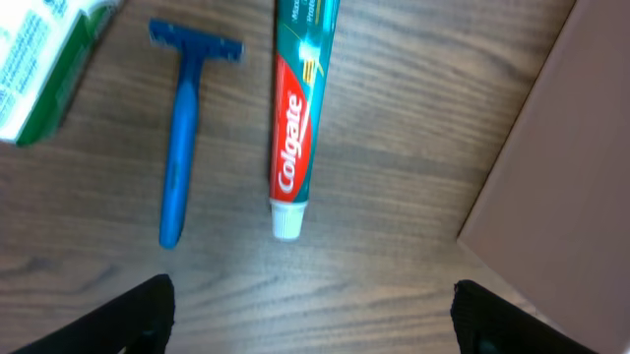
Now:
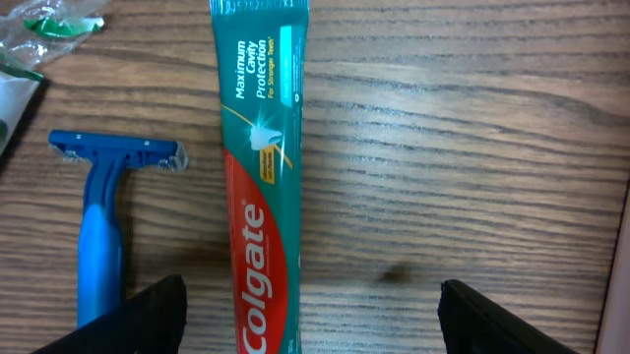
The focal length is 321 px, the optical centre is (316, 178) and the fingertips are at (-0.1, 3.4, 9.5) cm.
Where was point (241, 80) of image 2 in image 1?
[297, 4]
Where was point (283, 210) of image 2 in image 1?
[314, 103]
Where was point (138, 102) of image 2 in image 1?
[210, 6]
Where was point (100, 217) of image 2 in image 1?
[192, 92]
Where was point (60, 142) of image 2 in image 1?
[157, 30]
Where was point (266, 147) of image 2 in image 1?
[309, 57]
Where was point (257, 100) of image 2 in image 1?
[306, 23]
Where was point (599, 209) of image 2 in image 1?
[495, 132]
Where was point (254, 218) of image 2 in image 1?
[295, 105]
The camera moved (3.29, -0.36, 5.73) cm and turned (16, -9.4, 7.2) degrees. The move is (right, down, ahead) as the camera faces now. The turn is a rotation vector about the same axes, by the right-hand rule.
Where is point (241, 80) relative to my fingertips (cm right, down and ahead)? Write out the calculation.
In image 1: (297, 4)
Lens distortion: small
With the camera's turn undone = (297, 4) rotated by (-16, 9.4, -7.2) degrees = (335, 107)
Shift in x = 335 - 241 = 94 px
Pixels from centre = 335 - 316 = 19 px
Depth = (focal length * move right - pixels from centre * move ahead) / shift = (321 * 3.29 - 19 * 5.73) / 94 = (1056.09 - 108.87) / 94 = 947.22 / 94 = 10.1 cm
Right of the camera = (x - centre x) * depth / focal length = (241 - 316) * 10.1 / 321 = -2.4 cm
Down from the camera = (y - centre y) * depth / focal length = (80 - 178) * 10.1 / 321 = -3.1 cm
From the fingertips = (right, down, depth) - fingertips = (-2.4, -3.1, 10.1) - (-0.1, 3.4, 9.5) = (-2.3, -6.5, 0.6) cm
Between the fingers? no
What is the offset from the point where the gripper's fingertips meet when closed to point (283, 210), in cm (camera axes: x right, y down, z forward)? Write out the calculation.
In image 1: (314, 103)
Lens distortion: small
With the camera's turn undone = (314, 103) rotated by (-16, 9.4, -7.2) degrees = (363, 191)
Shift in x = 363 - 283 = 80 px
Pixels from centre = 363 - 316 = 47 px
Depth = (focal length * move right - pixels from centre * move ahead) / shift = (321 * 3.29 - 47 * 5.73) / 80 = (1056.09 - 269.31) / 80 = 786.78 / 80 = 9.8 cm
Right of the camera = (x - centre x) * depth / focal length = (283 - 316) * 9.8 / 321 = -1.0 cm
Down from the camera = (y - centre y) * depth / focal length = (210 - 178) * 9.8 / 321 = 1.0 cm
From the fingertips = (right, down, depth) - fingertips = (-1.0, 1.0, 9.8) - (-0.1, 3.4, 9.5) = (-0.9, -2.4, 0.3) cm
Between the fingers? no
